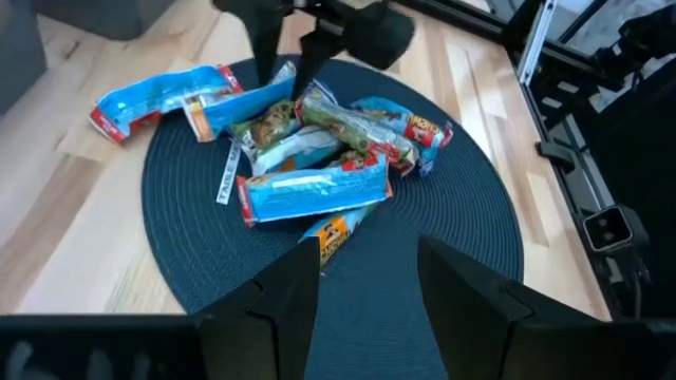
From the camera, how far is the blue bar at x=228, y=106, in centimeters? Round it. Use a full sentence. The blue bar at x=228, y=106 appears at a camera distance of 30 cm.
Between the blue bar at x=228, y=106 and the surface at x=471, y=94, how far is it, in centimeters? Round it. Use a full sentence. The surface at x=471, y=94 and the blue bar at x=228, y=106 are 37 cm apart.
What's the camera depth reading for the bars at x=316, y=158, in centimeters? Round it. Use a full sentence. The distance between the lens and the bars at x=316, y=158 is 31 cm.
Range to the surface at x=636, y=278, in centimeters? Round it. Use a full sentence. The z-distance from the camera to the surface at x=636, y=278 is 35 cm.
